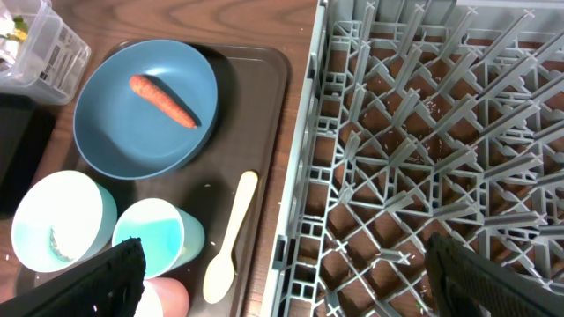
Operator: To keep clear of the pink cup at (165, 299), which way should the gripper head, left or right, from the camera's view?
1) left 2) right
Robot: 2) right
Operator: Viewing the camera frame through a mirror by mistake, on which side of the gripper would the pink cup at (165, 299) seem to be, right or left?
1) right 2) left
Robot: 1) right
